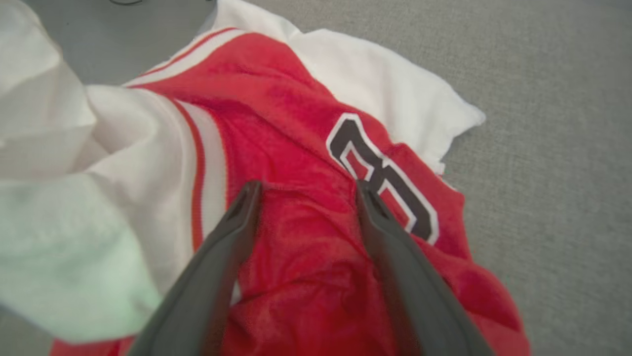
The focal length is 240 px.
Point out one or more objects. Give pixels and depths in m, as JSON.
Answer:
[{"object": "crumpled garment", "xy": [276, 124], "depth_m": 0.118}]

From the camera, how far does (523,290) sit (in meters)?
0.089

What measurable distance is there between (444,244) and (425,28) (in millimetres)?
143

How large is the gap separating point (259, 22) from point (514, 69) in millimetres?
153

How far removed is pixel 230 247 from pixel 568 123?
16.4cm

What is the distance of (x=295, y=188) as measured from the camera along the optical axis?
0.111 m

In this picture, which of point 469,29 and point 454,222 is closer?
point 454,222

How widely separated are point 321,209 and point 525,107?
119 mm

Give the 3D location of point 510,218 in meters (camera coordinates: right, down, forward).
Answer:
(0.083, 0.020, 0.101)

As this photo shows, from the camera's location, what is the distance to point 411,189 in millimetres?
104

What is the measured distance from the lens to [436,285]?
6.2 centimetres

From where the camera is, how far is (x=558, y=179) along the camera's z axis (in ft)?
0.343

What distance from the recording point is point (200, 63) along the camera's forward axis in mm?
136

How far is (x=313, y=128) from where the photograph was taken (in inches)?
4.69

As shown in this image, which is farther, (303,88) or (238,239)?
(303,88)

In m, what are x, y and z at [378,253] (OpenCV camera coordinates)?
(0.021, 0.027, 0.078)

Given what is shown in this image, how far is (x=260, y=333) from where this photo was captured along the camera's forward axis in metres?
0.087

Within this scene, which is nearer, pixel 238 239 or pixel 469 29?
pixel 238 239
